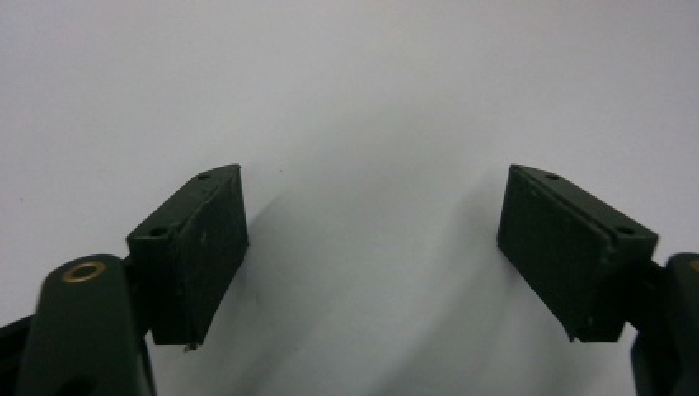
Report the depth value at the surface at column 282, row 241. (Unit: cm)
11.3 centimeters.
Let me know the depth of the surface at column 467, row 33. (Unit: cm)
14.6 centimeters.
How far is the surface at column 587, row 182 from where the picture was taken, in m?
0.124 meters.
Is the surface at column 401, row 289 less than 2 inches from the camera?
No.
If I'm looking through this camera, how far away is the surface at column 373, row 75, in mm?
137 millimeters.
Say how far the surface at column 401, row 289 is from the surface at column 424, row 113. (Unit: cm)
6.5 centimeters.
